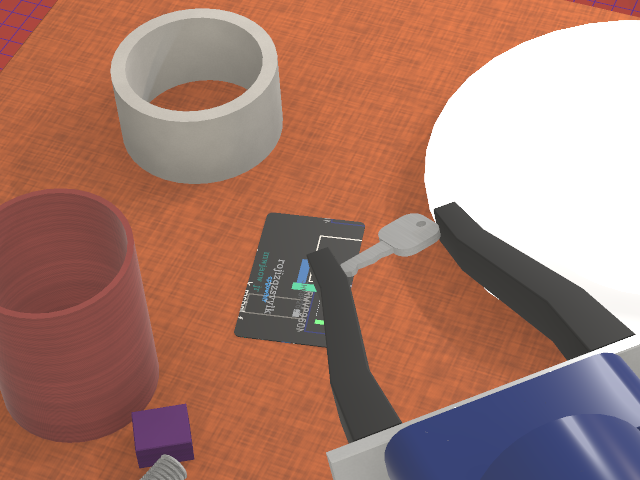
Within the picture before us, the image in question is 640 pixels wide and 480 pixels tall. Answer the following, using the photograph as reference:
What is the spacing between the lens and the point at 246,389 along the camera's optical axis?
0.802 metres

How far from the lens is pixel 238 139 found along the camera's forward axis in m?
0.880

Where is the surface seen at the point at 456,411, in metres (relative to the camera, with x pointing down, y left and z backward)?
(0.055, -0.044, -0.521)

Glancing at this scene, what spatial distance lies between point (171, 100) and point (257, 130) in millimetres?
79

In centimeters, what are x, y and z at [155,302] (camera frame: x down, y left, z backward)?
(3.2, 8.5, -84.2)

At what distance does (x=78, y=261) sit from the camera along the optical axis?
801 millimetres

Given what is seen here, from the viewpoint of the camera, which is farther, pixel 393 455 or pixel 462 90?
pixel 462 90

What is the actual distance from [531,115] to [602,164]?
0.166 feet

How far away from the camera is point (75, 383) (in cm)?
75.1

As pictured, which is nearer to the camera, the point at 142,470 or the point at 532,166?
the point at 142,470

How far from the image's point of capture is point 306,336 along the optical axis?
32.34 inches

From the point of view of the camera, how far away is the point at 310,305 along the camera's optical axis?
83.5 centimetres

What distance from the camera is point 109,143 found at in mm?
921

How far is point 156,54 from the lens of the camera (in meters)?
0.925

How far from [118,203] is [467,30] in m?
0.239

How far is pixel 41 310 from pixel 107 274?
0.144 feet

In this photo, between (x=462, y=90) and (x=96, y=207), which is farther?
(x=462, y=90)

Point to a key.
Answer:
[397,241]

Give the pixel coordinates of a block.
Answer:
(162, 434)
